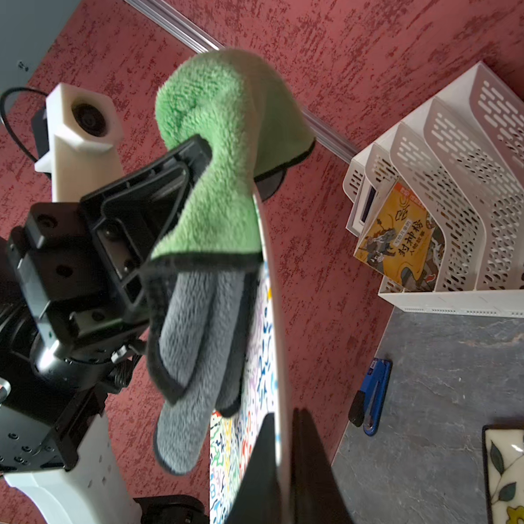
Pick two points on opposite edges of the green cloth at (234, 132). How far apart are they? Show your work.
True size ≈ 8.4 cm
Endpoints: (231, 254), (237, 50)
Size in the image = √((237 - 231)² + (254 - 50)²) = 204 px
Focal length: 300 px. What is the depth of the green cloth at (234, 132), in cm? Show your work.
Distance = focal length × true size / size in the image = 300 × 8.4 / 204 = 12.4 cm
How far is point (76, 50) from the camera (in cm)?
62.1
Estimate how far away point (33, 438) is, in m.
0.211
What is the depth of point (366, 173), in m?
0.638
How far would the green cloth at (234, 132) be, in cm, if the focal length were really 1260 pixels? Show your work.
Distance = focal length × true size / size in the image = 1260 × 8.4 / 204 = 51.9 cm
